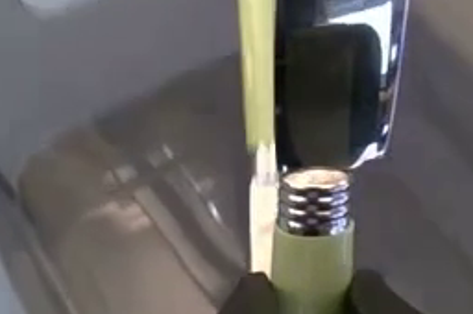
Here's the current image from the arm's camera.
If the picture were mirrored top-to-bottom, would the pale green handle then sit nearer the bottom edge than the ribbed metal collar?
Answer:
no
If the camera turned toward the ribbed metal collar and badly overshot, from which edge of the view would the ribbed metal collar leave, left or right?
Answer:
left
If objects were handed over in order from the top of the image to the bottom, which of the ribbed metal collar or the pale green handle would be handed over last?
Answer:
the pale green handle
